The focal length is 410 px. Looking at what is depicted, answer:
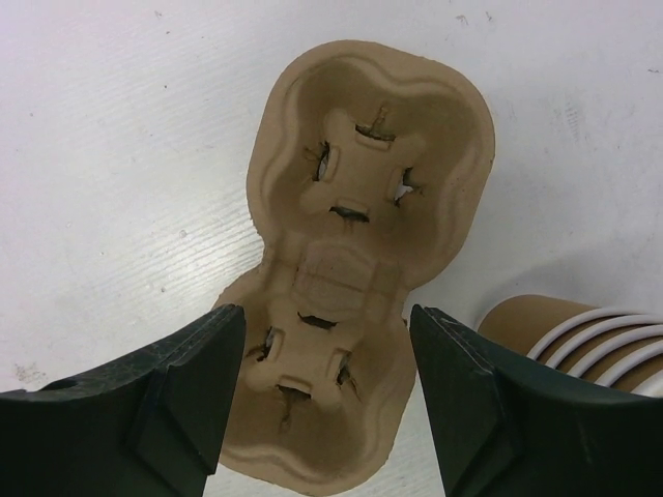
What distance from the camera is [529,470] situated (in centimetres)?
6.4

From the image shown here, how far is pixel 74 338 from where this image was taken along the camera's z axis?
25.9cm

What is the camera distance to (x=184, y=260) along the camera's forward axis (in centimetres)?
25.5

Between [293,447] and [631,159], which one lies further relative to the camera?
[631,159]

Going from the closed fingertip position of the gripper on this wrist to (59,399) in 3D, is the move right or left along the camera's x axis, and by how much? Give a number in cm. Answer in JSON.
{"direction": "left", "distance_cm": 3.5}

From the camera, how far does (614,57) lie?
243 millimetres

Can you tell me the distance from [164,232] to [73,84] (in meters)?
0.105

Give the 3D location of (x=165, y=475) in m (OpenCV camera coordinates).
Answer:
(-0.033, 0.046, 0.081)

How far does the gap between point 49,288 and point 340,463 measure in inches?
8.19

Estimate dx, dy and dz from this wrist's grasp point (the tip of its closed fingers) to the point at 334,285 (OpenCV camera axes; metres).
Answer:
(0.005, -0.001, 0.042)

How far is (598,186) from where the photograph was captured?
250 millimetres

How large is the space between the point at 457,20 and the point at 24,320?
1.076ft

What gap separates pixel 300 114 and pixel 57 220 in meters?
0.174

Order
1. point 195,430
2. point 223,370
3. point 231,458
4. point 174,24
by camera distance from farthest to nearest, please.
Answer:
point 174,24 > point 231,458 > point 223,370 > point 195,430

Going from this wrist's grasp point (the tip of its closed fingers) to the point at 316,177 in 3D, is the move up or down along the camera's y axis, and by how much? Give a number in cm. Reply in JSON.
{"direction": "up", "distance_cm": 5.8}

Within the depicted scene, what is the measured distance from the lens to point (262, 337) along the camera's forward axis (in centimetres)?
22.7

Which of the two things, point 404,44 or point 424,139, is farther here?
point 404,44

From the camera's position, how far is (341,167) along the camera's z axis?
0.228 m

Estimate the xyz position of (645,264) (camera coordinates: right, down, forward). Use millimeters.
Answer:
(199, 11, 253)

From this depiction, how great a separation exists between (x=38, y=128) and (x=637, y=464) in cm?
30.9

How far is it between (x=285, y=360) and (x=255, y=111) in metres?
0.150

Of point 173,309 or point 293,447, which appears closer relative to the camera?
point 293,447

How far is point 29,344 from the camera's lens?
0.851 ft

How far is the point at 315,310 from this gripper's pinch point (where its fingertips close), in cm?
4.6

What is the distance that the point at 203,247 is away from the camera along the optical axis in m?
0.254

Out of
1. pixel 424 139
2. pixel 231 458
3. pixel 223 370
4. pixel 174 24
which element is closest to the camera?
pixel 223 370

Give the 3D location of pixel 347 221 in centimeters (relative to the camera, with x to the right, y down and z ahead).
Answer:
(1.0, -1.4, 22.4)
